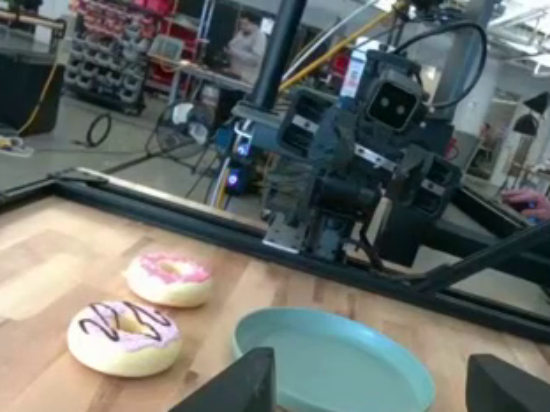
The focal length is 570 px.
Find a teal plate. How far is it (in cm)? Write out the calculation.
Position in the image: (355, 386)
Edges: (234, 331), (427, 409)
Size in the image = √((427 - 234)² + (409 - 331)²) = 208 px
True size ≈ 18.1 cm
Depth = focal length · true size / size in the image = 570 · 18.1 / 208 = 49.6 cm
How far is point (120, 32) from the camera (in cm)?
422.1
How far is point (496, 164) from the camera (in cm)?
399.9
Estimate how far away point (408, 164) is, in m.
0.55
